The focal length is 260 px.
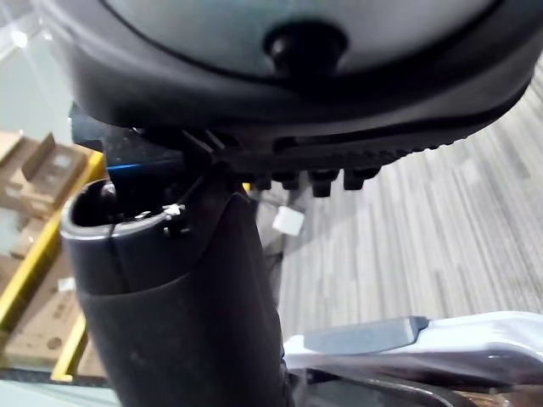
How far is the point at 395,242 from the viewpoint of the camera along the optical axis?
0.93m

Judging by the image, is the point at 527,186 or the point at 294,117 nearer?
the point at 294,117

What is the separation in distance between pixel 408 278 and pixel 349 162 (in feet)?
2.98

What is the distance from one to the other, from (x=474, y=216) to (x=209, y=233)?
2.990 ft

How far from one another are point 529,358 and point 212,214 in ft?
0.69

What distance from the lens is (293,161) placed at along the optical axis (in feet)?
0.24

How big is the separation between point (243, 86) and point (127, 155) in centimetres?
3.1

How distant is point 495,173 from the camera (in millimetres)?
737

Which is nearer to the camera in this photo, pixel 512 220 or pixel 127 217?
pixel 127 217

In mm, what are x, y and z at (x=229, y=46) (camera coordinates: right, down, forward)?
(-9, -30, 48)

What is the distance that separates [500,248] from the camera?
26.48 inches

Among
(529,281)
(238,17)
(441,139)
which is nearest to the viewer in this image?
(238,17)

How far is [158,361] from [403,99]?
3.22 inches

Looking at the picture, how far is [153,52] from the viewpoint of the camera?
4.7 centimetres

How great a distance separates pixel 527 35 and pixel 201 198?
0.239 feet

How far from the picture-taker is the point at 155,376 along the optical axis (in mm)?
63

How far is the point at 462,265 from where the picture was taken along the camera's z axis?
2.399ft

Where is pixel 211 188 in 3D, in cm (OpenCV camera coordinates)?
(-1.6, -0.5, 6.4)

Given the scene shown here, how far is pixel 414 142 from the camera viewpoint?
6.7cm

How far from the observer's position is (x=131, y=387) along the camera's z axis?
6.3cm

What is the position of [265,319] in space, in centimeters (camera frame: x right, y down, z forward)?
(-0.3, 3.4, 7.7)

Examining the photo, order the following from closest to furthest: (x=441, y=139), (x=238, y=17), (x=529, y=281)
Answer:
(x=238, y=17) < (x=441, y=139) < (x=529, y=281)

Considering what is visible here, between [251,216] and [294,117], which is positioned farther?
[251,216]
